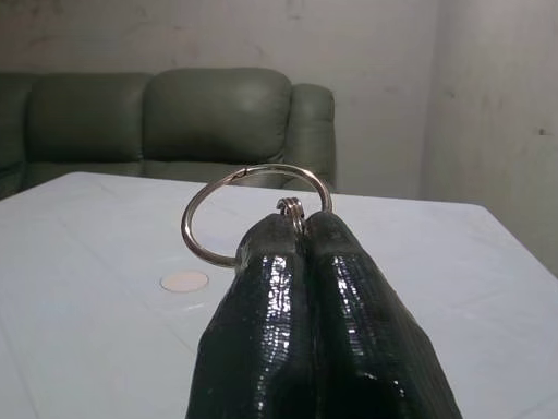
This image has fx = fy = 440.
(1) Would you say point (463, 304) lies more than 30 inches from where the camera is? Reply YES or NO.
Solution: NO.
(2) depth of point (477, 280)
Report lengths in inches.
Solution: The camera is 18.7 inches from point (477, 280).
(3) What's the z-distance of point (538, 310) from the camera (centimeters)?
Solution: Depth: 41.8 centimeters.
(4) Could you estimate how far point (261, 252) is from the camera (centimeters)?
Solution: Somewhere near 7.8 centimeters.
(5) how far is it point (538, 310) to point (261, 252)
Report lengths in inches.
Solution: 16.8 inches
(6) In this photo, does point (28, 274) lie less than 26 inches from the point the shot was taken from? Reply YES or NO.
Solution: YES.
